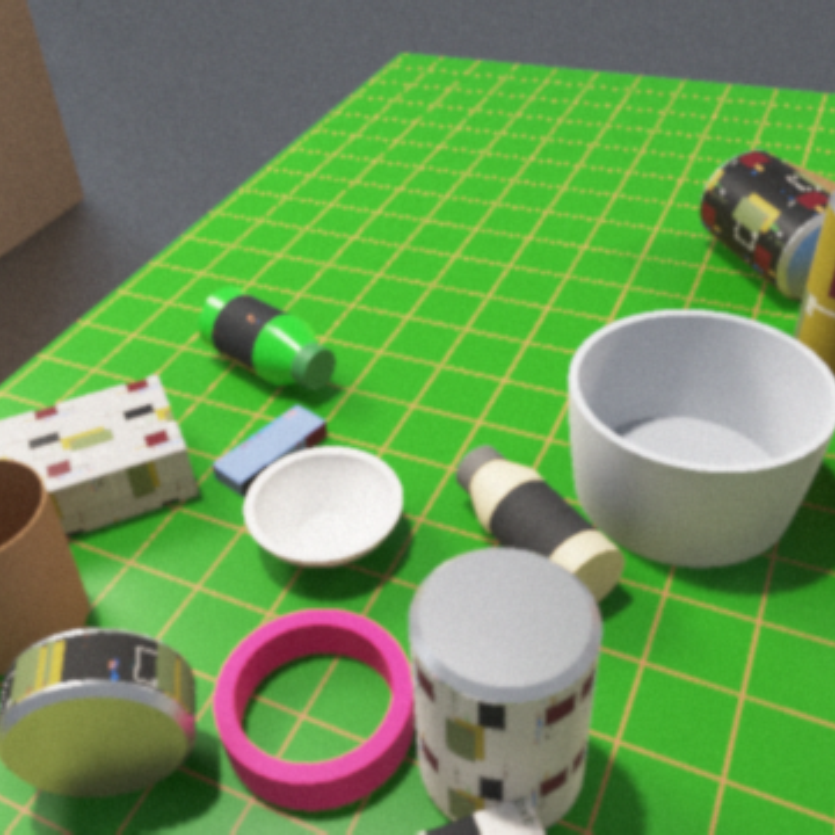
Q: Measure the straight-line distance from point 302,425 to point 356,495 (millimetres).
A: 72 millimeters
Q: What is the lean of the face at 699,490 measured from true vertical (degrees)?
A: 4 deg
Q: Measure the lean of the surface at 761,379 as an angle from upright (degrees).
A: 5 deg
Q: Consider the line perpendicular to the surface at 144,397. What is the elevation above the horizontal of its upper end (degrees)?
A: 90 deg
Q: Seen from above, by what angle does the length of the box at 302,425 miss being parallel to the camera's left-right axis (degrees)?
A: 49 deg
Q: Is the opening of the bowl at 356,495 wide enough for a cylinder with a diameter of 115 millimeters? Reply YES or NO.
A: NO
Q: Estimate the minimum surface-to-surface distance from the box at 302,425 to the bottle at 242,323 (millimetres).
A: 15 millimeters
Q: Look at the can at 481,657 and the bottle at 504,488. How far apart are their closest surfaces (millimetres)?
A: 47 millimeters
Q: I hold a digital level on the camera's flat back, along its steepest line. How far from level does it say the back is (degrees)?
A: 50 deg
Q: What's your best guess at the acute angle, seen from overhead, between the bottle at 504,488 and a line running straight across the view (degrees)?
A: 58 deg
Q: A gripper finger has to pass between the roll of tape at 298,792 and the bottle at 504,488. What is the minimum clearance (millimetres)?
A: 83 millimeters
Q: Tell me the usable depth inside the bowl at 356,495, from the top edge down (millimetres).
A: 26 millimeters
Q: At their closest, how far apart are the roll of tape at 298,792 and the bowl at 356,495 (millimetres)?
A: 29 millimeters
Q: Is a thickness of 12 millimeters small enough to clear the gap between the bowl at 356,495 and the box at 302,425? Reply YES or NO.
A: YES
